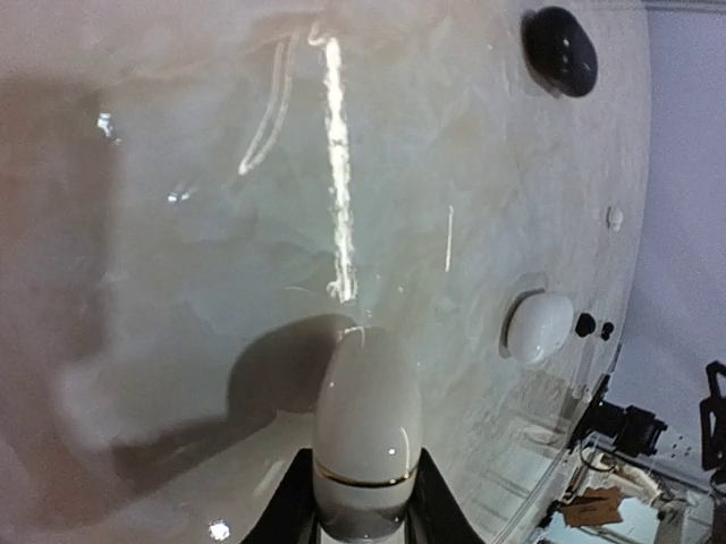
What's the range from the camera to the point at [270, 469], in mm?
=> The point at [270, 469] sits about 107 millimetres away.
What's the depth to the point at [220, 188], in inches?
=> 3.1 inches.
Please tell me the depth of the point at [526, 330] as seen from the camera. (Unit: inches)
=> 7.3 inches, roughly.
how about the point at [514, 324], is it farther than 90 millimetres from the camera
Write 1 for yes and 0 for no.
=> 1
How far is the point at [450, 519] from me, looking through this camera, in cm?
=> The point at [450, 519] sits about 6.2 centimetres away.
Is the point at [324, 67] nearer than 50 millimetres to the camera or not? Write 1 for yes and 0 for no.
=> 0
